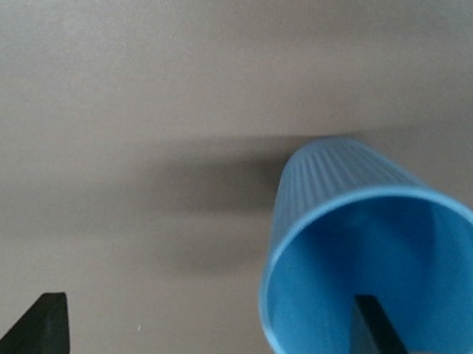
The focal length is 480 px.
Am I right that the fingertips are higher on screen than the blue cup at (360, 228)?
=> No.
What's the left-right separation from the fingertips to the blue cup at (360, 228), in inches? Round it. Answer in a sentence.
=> Lining my fingers up with the blue cup takes a sideways move of 3 inches right.
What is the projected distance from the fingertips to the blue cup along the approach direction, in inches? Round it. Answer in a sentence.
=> The along-axis distance from the fingertips to the blue cup works out to 4 inches.
